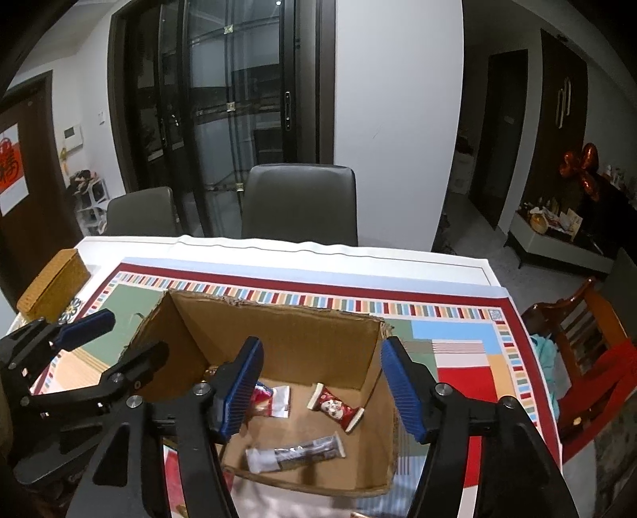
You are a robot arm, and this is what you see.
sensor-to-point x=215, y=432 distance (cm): 6.3
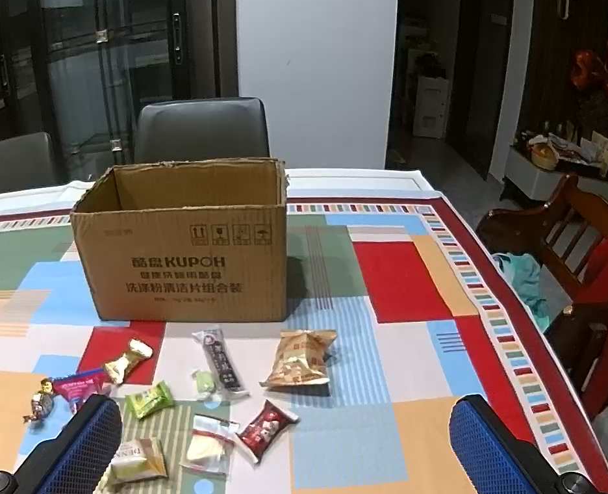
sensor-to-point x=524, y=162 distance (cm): 217.2
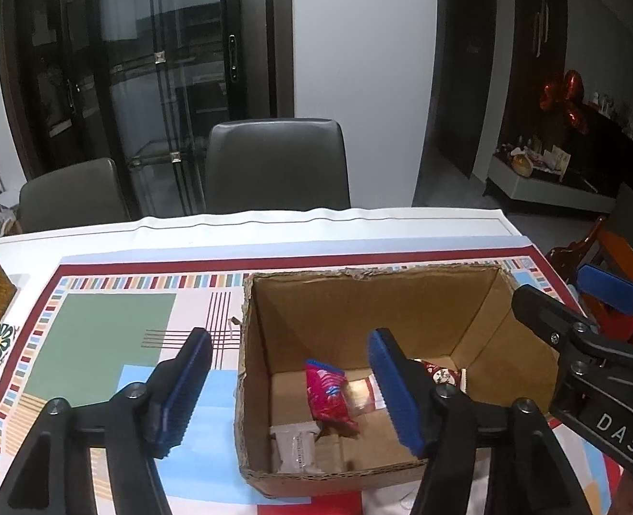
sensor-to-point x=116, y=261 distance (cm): 44.0
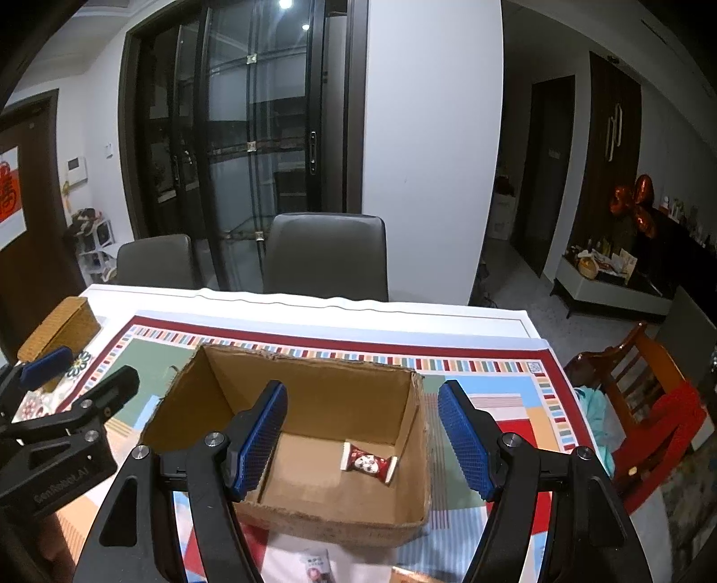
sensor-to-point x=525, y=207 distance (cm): 268.3
